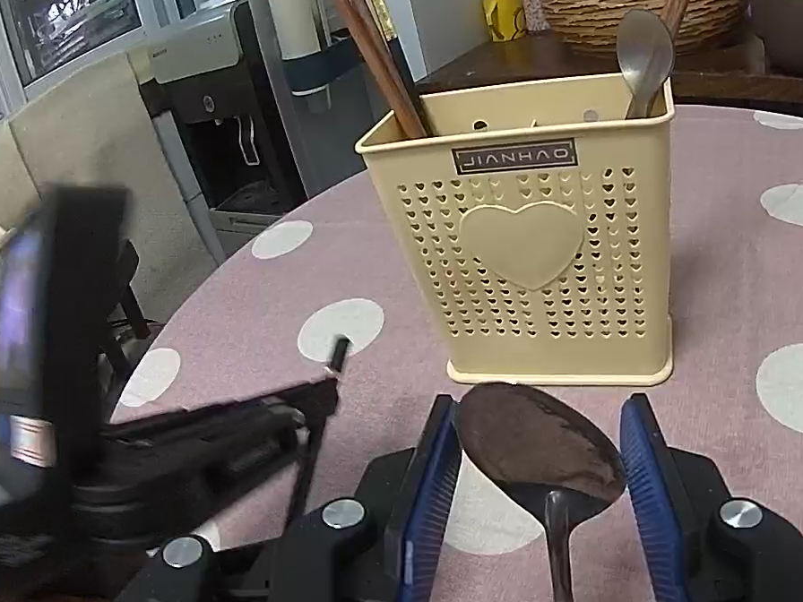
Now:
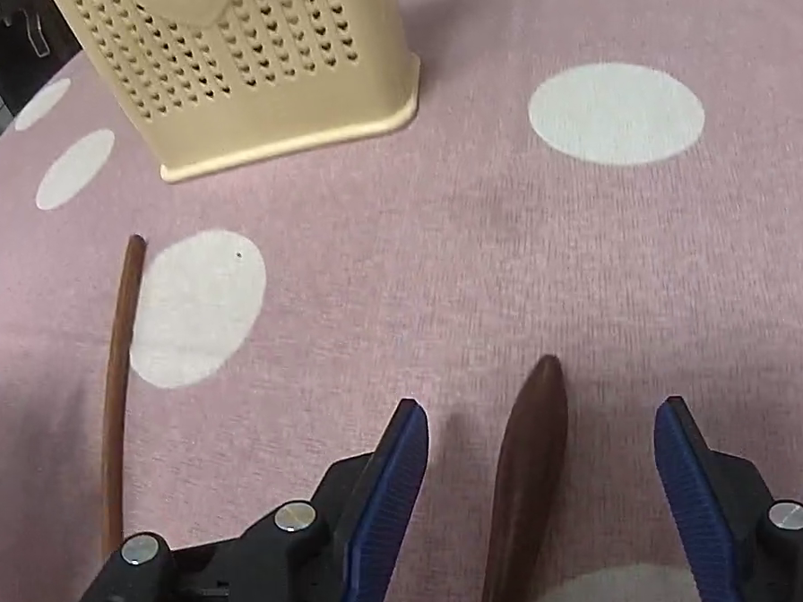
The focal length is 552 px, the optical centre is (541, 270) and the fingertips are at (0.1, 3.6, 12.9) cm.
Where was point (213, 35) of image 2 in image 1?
[535, 296]
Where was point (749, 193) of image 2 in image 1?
out of view
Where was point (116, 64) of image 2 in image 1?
[439, 290]
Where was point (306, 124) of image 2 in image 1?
[589, 368]
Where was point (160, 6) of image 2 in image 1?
[496, 265]
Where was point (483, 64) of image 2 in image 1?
[722, 331]
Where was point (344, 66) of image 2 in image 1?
[632, 337]
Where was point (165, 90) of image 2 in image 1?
[477, 319]
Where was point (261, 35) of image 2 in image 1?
[573, 304]
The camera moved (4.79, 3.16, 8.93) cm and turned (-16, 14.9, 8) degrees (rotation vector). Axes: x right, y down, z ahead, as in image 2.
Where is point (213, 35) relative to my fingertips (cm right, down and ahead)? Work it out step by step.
Match in image 1: (535, 296)
Lens distortion: too large to triangulate
Estimated depth ~ 16.7 cm
Right of the camera ~ -12.3 cm
Down from the camera ~ -8.8 cm
Offset = (right, down, depth) - fingertips = (-12.3, -8.8, 16.7) - (0.1, 3.6, 12.9) = (-12.4, -12.4, 3.8) cm
Would closing now pinch that exact spot? no
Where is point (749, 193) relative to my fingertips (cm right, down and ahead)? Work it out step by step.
Match in image 1: out of view, so can't triangulate
Estimated depth ~ 18.4 cm
Right of the camera ~ 7.4 cm
Down from the camera ~ -2.7 cm
Offset = (right, down, depth) - fingertips = (7.4, -2.7, 18.4) - (0.1, 3.6, 12.9) = (7.3, -6.3, 5.5) cm
Would closing now pinch that exact spot? no
